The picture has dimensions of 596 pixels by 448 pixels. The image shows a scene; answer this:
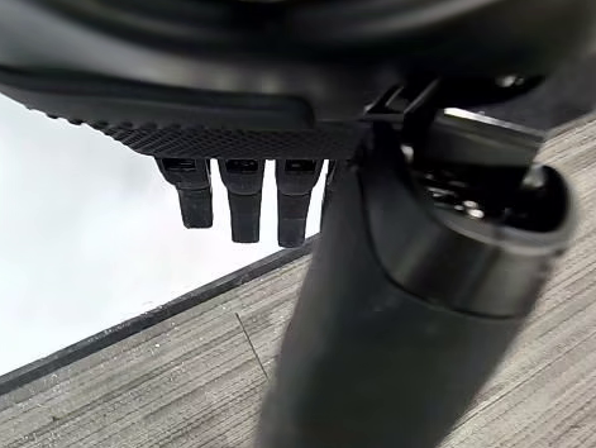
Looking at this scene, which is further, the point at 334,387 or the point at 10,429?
the point at 10,429

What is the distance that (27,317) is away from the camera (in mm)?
481

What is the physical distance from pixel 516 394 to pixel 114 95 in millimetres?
773

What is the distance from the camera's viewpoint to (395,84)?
0.059 m

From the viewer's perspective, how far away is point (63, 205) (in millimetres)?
398

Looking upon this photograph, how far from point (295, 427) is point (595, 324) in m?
0.849

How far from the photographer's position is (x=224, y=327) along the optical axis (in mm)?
601

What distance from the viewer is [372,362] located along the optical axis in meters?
0.068

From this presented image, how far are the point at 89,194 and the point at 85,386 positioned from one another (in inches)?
12.05

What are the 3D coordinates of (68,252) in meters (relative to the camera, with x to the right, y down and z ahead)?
(-0.270, 0.034, 0.443)

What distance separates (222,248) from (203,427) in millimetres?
259

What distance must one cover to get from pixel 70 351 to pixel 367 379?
60.0 cm

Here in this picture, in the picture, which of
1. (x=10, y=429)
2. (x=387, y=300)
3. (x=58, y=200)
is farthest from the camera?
(x=10, y=429)

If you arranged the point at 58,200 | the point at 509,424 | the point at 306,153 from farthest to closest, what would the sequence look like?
1. the point at 509,424
2. the point at 58,200
3. the point at 306,153

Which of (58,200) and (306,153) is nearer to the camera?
(306,153)

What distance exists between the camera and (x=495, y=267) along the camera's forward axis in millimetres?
54

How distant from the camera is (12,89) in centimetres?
6.0

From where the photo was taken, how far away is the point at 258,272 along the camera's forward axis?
0.640m

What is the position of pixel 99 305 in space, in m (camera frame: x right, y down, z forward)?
(-0.281, 0.116, 0.534)

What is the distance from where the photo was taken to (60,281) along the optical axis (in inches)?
18.40

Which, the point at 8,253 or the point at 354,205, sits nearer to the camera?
the point at 354,205

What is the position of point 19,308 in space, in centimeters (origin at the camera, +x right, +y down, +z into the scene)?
(-34.5, 10.4, 46.4)

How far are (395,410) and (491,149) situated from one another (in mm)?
49
